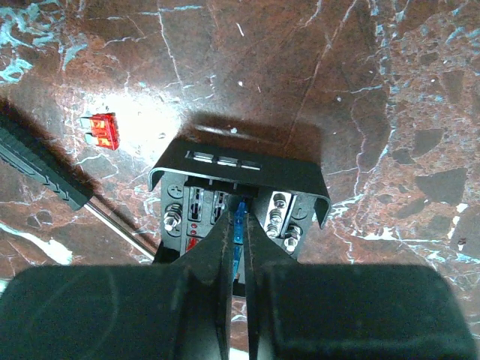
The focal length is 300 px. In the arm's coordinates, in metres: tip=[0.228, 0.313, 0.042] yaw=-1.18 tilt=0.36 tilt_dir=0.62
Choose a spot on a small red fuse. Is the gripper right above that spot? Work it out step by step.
Small red fuse: at (102, 135)
Going straight down, the gripper lands at: (237, 186)
Offset right in the picture ~ -0.074 m
Offset up in the picture ~ 0.033 m
Picture right, in the arm's axes = (cos(yaw), sin(yaw)) = (cos(-1.18), sin(-1.18)) = (0.381, -0.925)
Picture up, in the arm's axes = (-sin(yaw), cos(yaw)) = (0.925, 0.381)
Move = offset right * picture right + offset up * picture up = -0.074 * (0.381, -0.925) + 0.033 * (0.925, 0.381) = (0.002, 0.081) m
Goal = tip + move = (0.228, 0.313) + (0.002, 0.081) = (0.230, 0.394) m
Distance to move = sqrt(0.002**2 + 0.081**2) = 0.081 m
Lined up (within 0.02 m)? 0.081 >= 0.02, so no
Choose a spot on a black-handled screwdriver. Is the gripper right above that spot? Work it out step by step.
Black-handled screwdriver: at (20, 149)
Going straight down, the gripper lands at: (237, 186)
Offset right in the picture ~ -0.115 m
Offset up in the picture ~ 0.027 m
Picture right, in the arm's axes = (cos(yaw), sin(yaw)) = (cos(-1.18), sin(-1.18)) = (0.381, -0.925)
Picture up, in the arm's axes = (-sin(yaw), cos(yaw)) = (0.925, 0.381)
Move = offset right * picture right + offset up * picture up = -0.115 * (0.381, -0.925) + 0.027 * (0.925, 0.381) = (-0.019, 0.117) m
Goal = tip + move = (0.228, 0.313) + (-0.019, 0.117) = (0.209, 0.430) m
Distance to move = sqrt((-0.019)**2 + 0.117**2) = 0.119 m
Lined up (within 0.02 m)? 0.119 >= 0.02, so no
